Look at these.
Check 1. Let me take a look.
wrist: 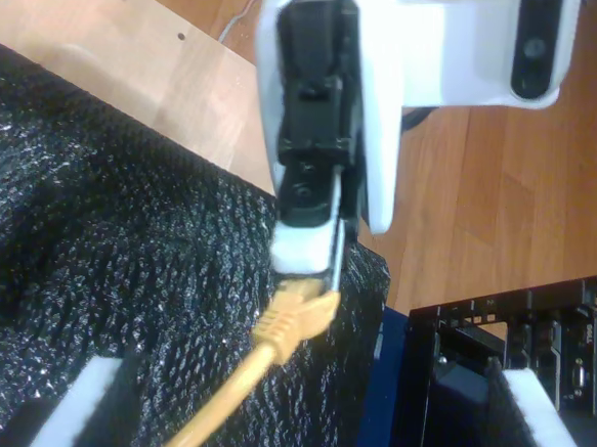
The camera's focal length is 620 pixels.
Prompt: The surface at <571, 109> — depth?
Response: ~267.8cm.

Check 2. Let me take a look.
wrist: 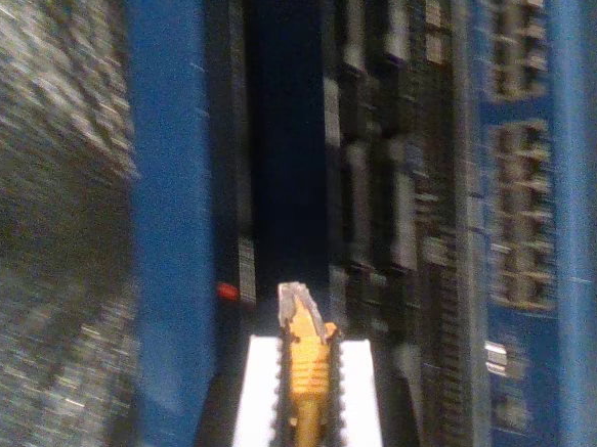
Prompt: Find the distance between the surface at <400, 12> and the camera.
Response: ~31.9cm.

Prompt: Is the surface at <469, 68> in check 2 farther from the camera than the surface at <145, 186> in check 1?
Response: Nope.

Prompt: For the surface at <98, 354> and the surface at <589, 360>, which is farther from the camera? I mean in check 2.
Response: The surface at <98, 354>.

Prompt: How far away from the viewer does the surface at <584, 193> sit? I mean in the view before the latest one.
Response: ~258.5cm.

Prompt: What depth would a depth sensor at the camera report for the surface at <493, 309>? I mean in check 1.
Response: ~60.3cm.

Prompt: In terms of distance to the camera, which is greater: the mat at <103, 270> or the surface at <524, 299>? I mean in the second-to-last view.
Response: The surface at <524, 299>.

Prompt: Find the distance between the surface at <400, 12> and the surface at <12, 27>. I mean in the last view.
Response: ~20.2cm.

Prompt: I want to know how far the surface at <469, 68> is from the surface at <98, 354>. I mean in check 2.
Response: ~25.8cm.

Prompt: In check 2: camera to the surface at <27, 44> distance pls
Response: ~33.7cm.

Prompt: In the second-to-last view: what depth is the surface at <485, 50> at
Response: ~25.8cm.

